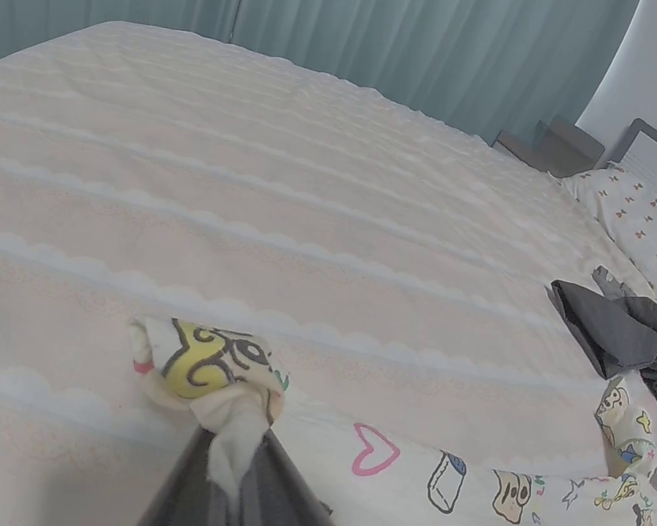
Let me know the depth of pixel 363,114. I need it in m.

The depth is 0.662 meters.

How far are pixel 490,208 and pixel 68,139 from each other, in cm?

Around 59.1 centimeters, point to point.

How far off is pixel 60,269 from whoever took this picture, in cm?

Pixel 60,269 sits about 14.8 centimeters away.

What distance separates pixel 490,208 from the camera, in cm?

Around 54.3 centimeters.

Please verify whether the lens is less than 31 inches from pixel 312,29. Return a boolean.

false

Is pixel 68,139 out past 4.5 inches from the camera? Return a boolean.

true

